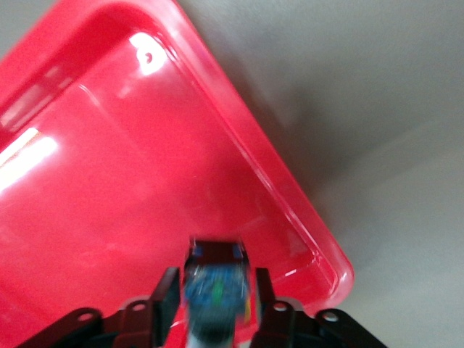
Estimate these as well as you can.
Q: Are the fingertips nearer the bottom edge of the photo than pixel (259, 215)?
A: yes
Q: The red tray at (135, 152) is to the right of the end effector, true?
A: no
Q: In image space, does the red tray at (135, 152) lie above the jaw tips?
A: yes
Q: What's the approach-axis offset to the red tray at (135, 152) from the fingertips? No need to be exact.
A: 4 centimeters
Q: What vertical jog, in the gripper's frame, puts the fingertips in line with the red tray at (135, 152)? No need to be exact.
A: 8 centimeters up
